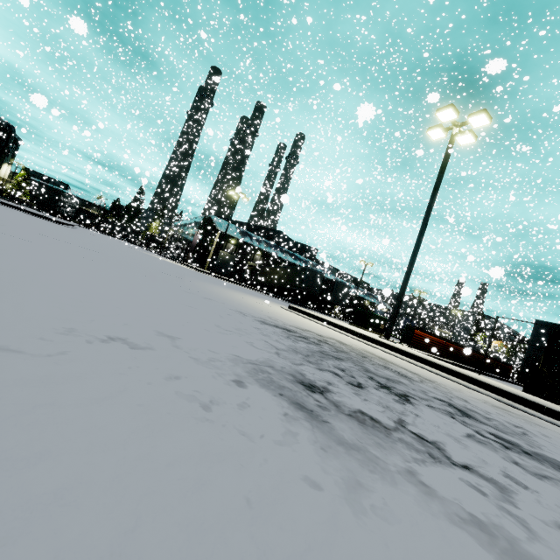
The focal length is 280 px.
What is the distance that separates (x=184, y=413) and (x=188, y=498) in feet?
1.43

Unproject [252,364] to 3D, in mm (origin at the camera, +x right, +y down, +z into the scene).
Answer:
(-215, 658, 2184)

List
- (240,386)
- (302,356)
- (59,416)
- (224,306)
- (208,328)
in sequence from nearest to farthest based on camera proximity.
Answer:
(59,416), (240,386), (208,328), (302,356), (224,306)

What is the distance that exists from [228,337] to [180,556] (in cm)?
235

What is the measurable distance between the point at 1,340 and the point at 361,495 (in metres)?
1.63

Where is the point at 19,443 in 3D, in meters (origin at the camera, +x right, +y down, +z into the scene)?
(-0.69, 0.43, 0.74)

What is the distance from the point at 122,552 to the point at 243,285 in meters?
29.6

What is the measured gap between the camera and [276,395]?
1707mm

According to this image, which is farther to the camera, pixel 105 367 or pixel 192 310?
pixel 192 310

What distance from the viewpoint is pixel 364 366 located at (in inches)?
163

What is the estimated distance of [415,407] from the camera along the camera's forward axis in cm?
268

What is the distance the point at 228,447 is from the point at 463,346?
1845cm

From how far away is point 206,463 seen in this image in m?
0.91

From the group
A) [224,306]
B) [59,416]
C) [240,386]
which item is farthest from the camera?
[224,306]

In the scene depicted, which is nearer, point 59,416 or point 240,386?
point 59,416

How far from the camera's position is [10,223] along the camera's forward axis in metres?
7.55

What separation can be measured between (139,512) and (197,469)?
22 cm

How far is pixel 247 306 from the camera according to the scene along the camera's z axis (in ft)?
24.4

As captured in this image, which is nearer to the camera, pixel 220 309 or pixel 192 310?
pixel 192 310

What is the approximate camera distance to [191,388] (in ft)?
4.57

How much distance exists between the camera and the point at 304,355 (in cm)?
340

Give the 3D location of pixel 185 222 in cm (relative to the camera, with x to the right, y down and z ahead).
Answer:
(-1846, -1114, 5444)

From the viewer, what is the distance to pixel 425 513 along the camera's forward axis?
1.05 metres
